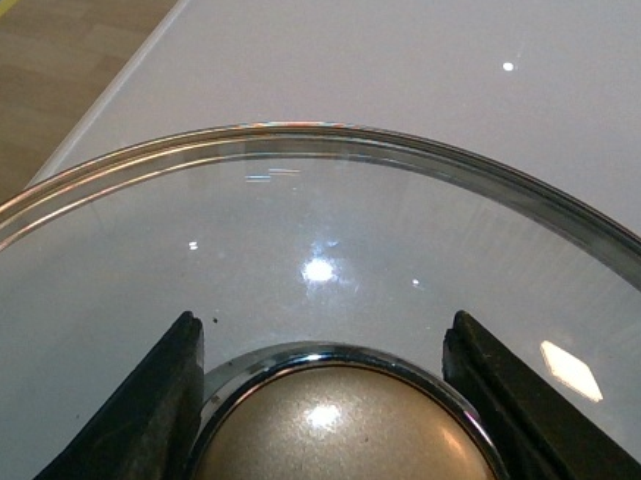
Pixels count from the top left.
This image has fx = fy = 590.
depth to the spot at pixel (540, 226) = 0.177 m.
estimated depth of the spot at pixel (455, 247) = 0.184 m.
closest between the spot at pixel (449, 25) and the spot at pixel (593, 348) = The spot at pixel (593, 348).
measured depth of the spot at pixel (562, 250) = 0.175 m.
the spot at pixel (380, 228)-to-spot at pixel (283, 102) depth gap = 0.170 m.
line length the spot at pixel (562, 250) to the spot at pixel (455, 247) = 0.030 m.
